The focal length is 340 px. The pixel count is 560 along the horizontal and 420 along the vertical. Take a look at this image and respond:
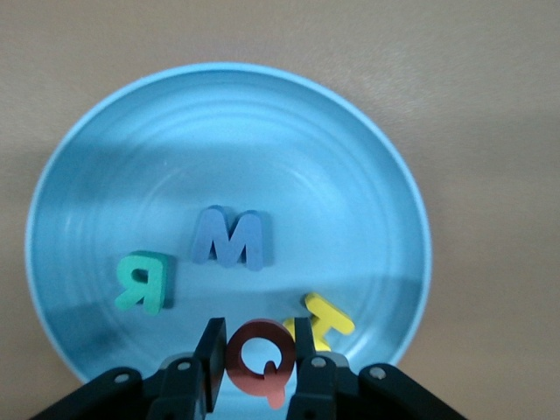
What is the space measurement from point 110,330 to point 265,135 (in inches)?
5.41

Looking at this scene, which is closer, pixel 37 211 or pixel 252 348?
pixel 37 211

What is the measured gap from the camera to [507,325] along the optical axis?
0.661ft

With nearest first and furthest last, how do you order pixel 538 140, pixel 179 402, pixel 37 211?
pixel 179 402 < pixel 37 211 < pixel 538 140

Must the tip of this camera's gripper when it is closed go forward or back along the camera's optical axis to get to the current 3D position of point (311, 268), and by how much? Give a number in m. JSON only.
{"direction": "forward", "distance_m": 0.021}

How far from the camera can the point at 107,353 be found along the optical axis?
18.6 centimetres

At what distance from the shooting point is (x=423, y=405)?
0.093m

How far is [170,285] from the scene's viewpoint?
0.612 ft

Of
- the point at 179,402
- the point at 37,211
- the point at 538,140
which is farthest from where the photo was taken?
the point at 538,140

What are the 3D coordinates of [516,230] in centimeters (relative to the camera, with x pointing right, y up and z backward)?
(13.2, -1.1, -18.9)

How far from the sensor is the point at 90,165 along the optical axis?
6.41 inches

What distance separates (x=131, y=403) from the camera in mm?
104

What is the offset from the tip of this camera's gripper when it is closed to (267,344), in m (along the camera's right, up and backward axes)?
(0.002, -0.017, -0.031)

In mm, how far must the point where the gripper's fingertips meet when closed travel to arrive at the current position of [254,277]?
33

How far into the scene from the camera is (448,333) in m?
0.202

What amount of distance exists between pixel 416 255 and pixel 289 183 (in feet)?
0.243

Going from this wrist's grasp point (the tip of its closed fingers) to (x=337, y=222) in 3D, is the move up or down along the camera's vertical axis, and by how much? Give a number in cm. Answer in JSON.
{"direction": "up", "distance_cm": 5.4}

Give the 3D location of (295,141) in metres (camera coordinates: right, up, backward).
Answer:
(0.007, 0.035, -0.168)

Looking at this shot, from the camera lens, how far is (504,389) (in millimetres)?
211

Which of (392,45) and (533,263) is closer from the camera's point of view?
(392,45)

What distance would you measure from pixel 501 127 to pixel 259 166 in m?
0.129

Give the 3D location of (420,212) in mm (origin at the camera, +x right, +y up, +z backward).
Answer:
(66, 0, -161)

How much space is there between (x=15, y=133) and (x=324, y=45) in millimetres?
166

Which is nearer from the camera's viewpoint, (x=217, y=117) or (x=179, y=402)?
(x=179, y=402)

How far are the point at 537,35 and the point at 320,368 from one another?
18.9cm

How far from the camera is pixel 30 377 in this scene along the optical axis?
0.677 feet
